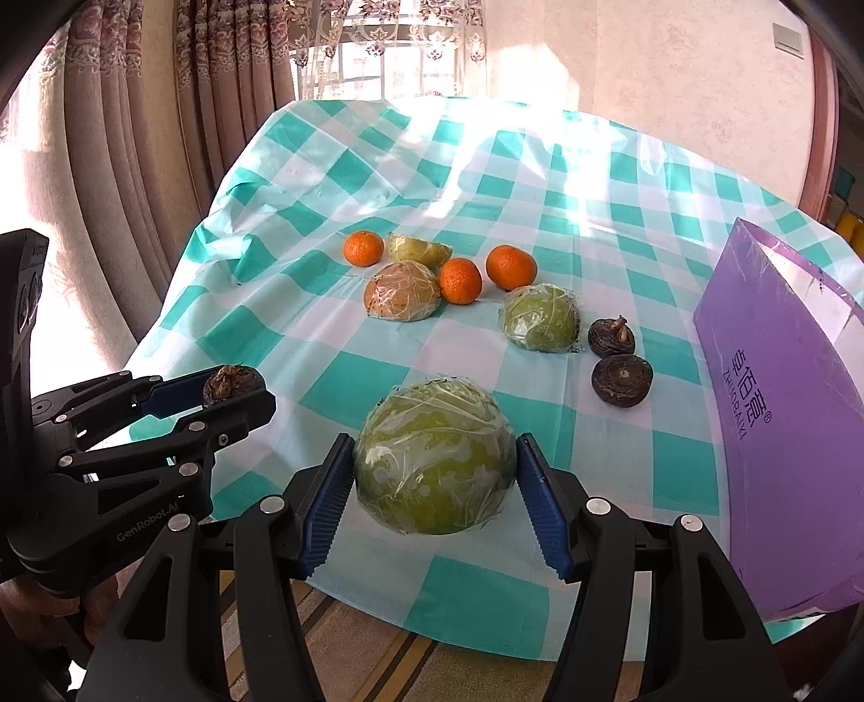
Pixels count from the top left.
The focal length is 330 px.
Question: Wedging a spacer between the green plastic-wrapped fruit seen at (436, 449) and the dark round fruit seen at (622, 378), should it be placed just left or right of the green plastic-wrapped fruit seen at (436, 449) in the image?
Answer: Right

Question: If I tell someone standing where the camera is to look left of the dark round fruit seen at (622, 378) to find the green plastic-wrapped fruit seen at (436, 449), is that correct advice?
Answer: Yes

